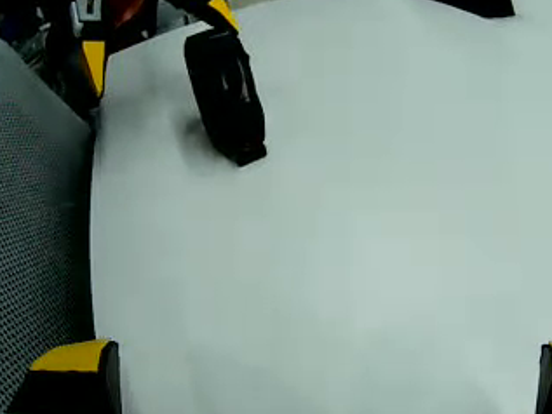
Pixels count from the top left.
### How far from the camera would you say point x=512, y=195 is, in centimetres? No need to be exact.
roughly 21 centimetres

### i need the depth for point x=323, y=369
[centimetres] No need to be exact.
roughly 17 centimetres

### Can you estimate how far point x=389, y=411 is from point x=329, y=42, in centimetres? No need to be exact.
roughly 42 centimetres

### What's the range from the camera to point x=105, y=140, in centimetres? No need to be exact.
roughly 35 centimetres

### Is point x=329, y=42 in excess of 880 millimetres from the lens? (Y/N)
N

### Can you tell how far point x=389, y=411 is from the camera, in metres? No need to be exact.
roughly 0.15 metres

